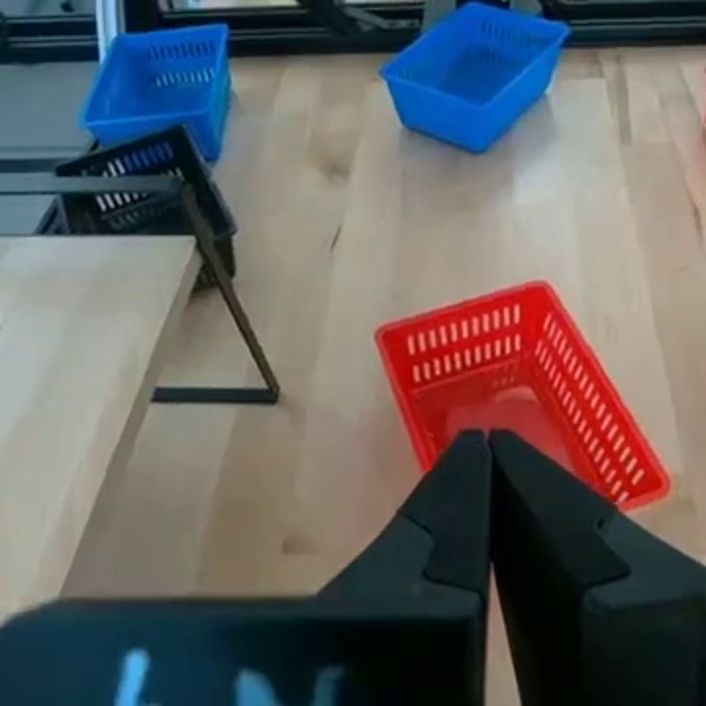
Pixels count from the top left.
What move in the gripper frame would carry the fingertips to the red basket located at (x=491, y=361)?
right by 30mm, down by 102mm, forward by 299mm
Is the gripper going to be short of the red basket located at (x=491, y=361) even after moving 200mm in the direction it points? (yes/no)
yes
